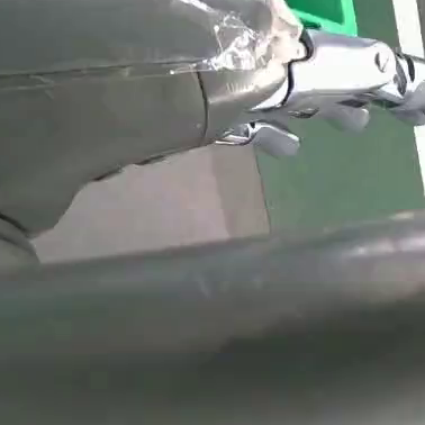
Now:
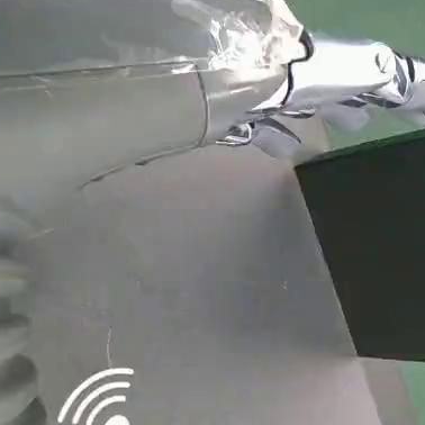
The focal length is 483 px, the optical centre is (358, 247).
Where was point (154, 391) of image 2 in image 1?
out of view
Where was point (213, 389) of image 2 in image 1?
out of view
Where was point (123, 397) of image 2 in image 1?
out of view
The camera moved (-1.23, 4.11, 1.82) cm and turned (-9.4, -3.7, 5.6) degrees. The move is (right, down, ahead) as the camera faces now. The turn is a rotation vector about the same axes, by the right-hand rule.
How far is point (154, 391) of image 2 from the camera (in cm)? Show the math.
In image 1: out of view, so can't triangulate
Depth ≈ 22.0 cm
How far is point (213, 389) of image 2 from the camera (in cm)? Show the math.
In image 1: out of view, so can't triangulate
Depth ≈ 24.7 cm
